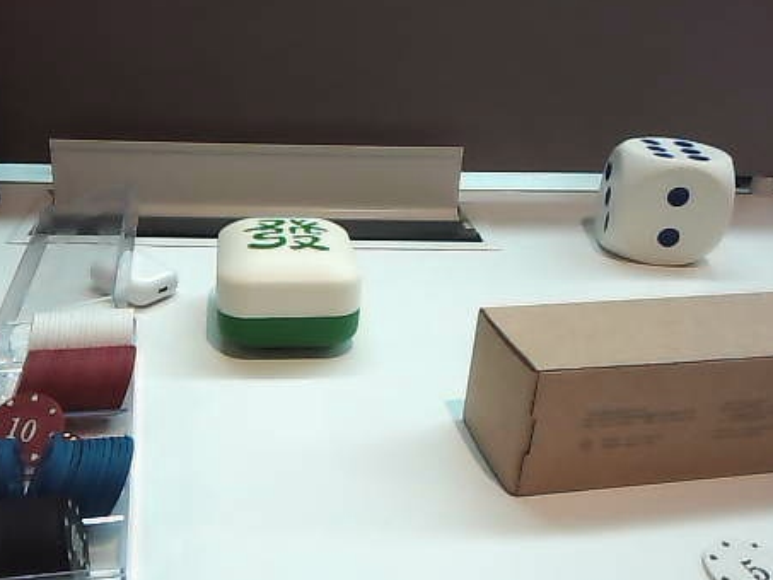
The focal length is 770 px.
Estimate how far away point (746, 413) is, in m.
0.362
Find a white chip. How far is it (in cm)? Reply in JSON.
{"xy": [749, 572], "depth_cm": 32.2}
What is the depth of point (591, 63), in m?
0.704
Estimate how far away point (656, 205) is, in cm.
58.9
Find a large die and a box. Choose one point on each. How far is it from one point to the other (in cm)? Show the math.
Large die: pixel (668, 188), depth ≈ 58.2 cm
Box: pixel (618, 393), depth ≈ 34.4 cm
Gap across the image ≈ 19.3 cm
Depth gap = 58.2 - 34.4 = 23.8 cm
Straight-line distance = √(gap across the image² + depth gap²) = √(19.3² + 23.8²) = 30.6 cm
